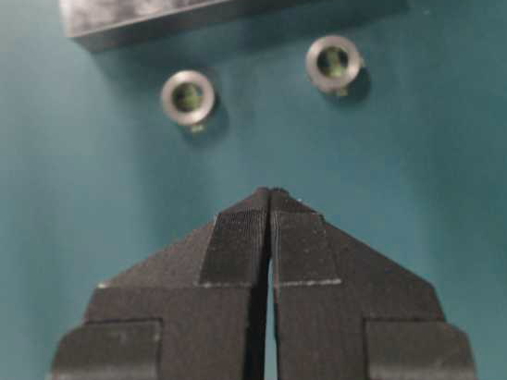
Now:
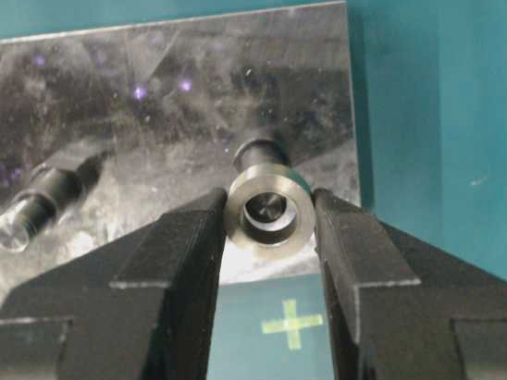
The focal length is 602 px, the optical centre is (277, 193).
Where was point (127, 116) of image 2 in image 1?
out of view
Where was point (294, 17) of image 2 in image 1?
out of view
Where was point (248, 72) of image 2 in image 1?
out of view
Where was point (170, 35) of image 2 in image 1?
out of view
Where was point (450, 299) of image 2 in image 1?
on the gripper
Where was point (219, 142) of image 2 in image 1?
out of view
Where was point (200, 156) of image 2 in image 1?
out of view
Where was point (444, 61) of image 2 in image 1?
out of view
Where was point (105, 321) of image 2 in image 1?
on the gripper
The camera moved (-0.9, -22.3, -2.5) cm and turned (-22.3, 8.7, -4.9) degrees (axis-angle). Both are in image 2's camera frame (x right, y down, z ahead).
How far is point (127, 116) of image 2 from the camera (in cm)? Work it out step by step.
In image 1: out of view, so can't triangulate
Depth by eye ~ 21.6 cm
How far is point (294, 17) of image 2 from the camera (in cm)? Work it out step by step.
In image 1: out of view, so can't triangulate
Depth by eye ~ 20.8 cm
